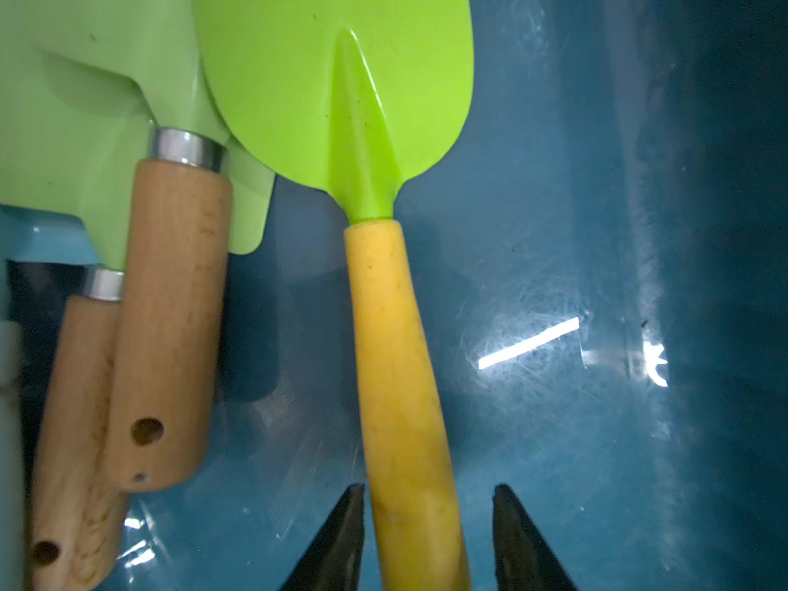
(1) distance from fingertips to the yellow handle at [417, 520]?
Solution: I'd put it at 23 millimeters.
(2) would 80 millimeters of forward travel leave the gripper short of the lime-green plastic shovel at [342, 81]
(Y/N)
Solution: N
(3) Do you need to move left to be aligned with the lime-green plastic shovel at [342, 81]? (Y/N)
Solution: Y
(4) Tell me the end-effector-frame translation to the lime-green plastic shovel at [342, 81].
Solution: It's 25 millimeters to the left, 94 millimeters up and 39 millimeters forward.
